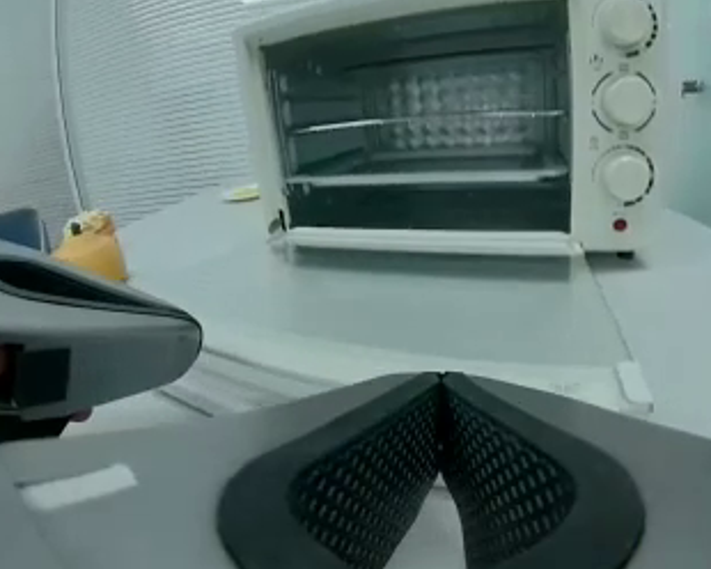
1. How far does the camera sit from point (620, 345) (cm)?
18.6 cm
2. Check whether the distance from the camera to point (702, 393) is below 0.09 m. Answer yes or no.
no
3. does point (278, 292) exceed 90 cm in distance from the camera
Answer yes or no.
no
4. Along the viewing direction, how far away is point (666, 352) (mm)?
167 mm
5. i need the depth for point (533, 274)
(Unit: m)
0.284 m
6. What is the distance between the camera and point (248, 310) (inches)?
12.6 in
